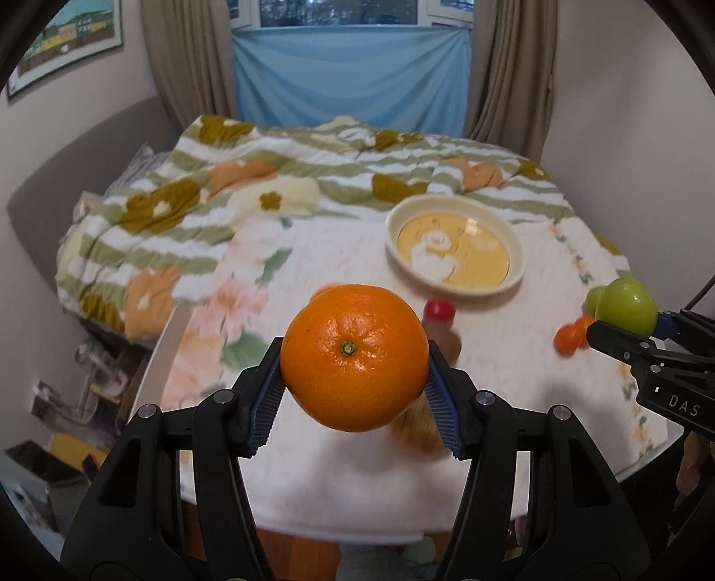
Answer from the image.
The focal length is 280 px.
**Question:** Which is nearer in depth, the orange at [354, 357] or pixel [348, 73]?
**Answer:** the orange at [354, 357]

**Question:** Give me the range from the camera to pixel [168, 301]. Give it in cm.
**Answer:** 55 centimetres

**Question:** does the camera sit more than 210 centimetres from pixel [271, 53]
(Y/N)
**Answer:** N

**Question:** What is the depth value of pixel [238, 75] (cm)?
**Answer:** 117 centimetres

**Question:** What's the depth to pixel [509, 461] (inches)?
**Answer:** 2 inches

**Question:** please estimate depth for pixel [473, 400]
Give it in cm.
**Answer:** 7 centimetres

